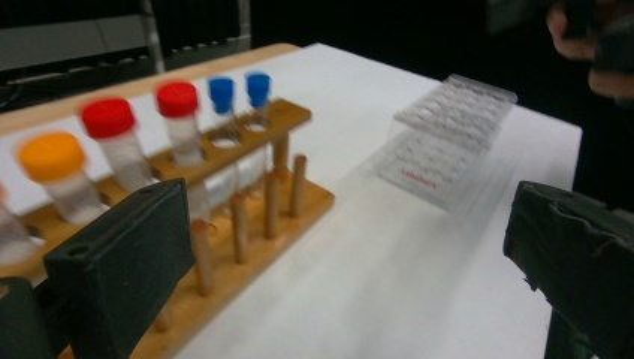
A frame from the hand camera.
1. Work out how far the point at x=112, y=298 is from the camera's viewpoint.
about 6.0cm
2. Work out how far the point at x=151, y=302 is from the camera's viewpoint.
about 7.2cm
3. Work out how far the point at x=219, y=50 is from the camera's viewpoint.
about 244.4cm
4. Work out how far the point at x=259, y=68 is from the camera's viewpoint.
about 55.8cm
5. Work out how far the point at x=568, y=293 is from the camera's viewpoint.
about 6.8cm
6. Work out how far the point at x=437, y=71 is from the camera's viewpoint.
about 105.0cm
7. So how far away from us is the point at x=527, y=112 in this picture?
about 51.1cm
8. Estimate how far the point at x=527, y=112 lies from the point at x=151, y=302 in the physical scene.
about 59.0cm
